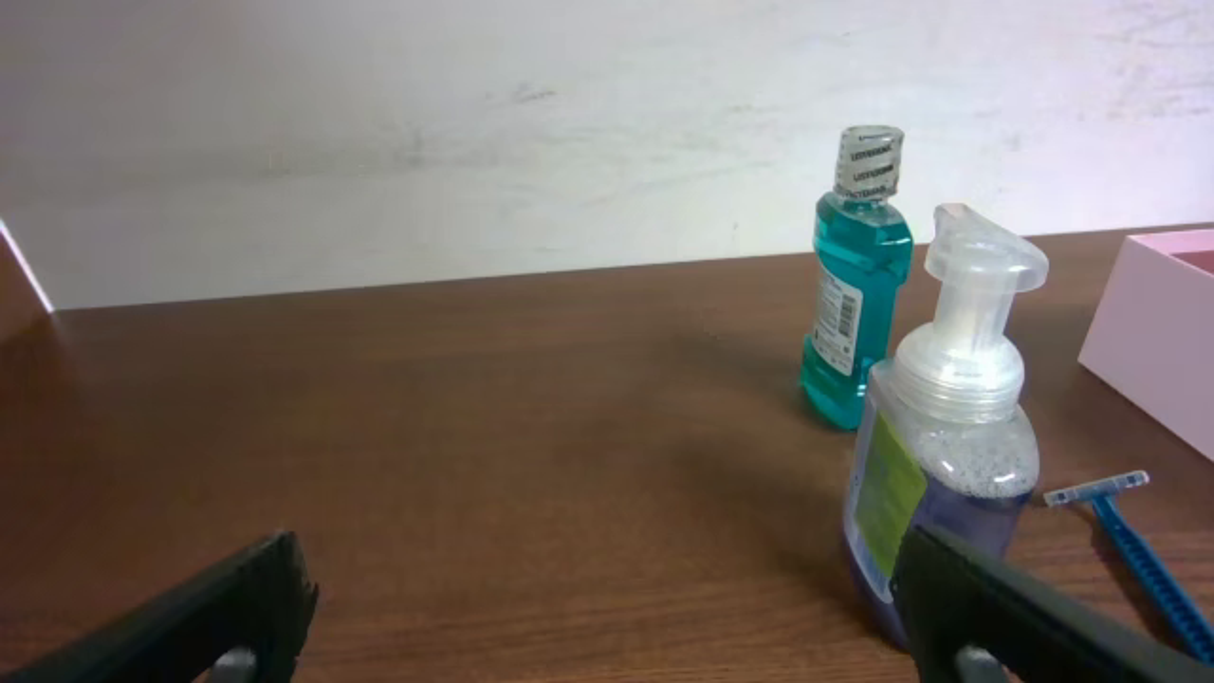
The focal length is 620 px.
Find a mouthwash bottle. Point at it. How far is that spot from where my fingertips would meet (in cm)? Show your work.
Where the fingertips would meet: pixel (601, 560), depth ≈ 9.5 cm
Mouthwash bottle: pixel (856, 285), depth ≈ 33.8 cm
Forward = object depth - fingertip depth = 33.8 - 9.5 = 24.3 cm
Right of the fingertips ≈ 13.8 cm
Down from the fingertips ≈ -6.5 cm
Total distance = √(forward² + right² + down²) = √(24.3² + 13.8² + (-6.5)²) = 28.7 cm
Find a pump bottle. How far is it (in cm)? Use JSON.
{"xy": [949, 456], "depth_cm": 22.0}
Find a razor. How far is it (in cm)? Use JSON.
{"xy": [1139, 551], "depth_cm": 28.7}
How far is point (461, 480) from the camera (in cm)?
36.9
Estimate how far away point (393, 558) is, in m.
0.320
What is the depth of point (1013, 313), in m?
0.497
